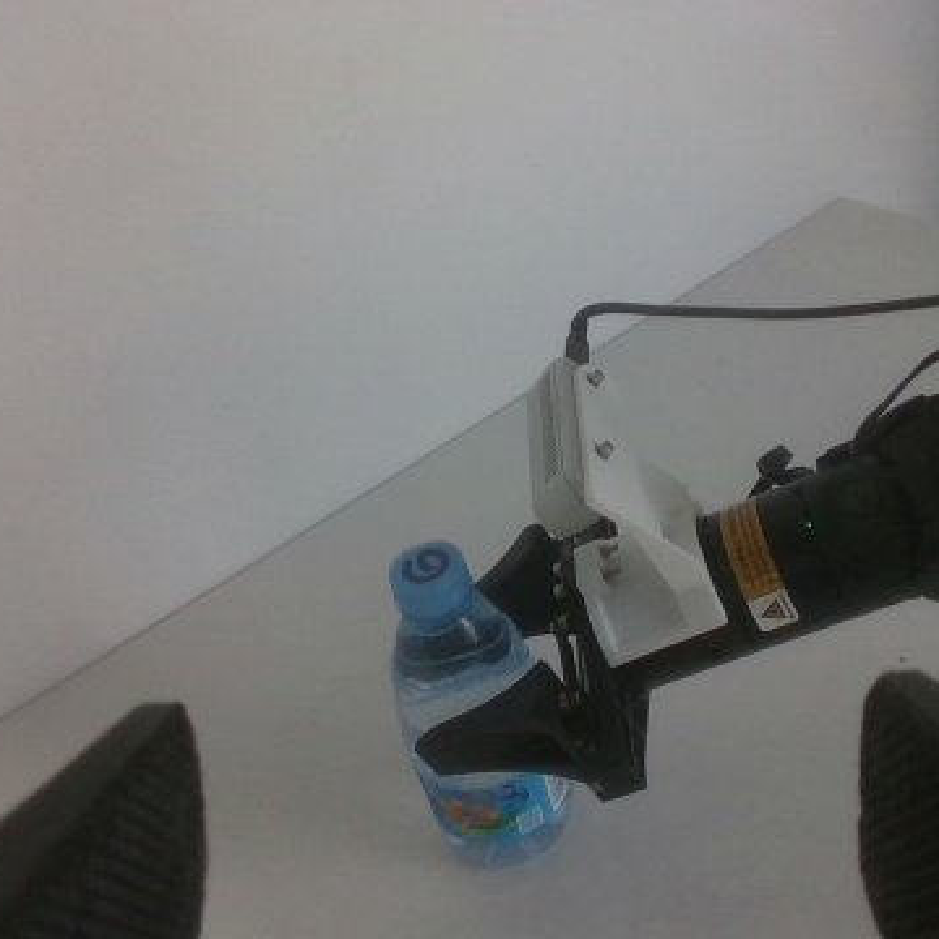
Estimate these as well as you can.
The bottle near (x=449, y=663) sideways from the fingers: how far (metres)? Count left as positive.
0.025
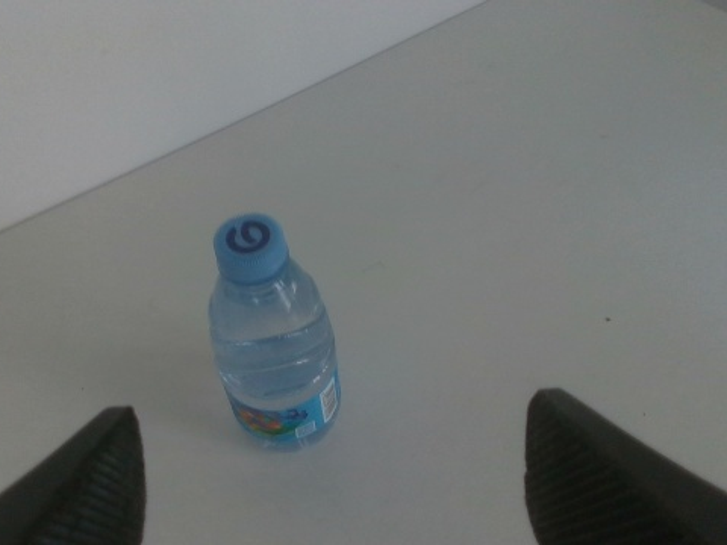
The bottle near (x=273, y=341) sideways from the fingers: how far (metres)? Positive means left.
0.025
